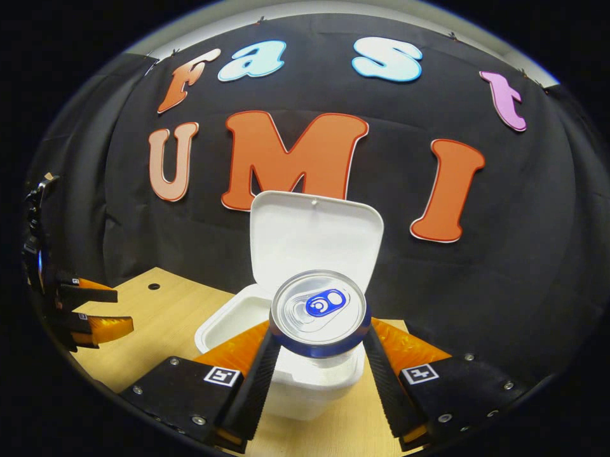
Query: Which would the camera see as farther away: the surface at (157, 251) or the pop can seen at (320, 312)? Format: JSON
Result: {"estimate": "surface at (157, 251)"}
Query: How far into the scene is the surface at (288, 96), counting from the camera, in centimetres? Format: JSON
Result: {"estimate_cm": 38}
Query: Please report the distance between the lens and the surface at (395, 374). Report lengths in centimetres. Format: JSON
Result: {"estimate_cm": 6}
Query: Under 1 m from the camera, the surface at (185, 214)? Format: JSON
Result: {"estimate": true}
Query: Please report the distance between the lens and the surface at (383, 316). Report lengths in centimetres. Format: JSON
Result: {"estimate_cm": 55}
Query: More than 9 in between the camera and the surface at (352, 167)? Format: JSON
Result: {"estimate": true}
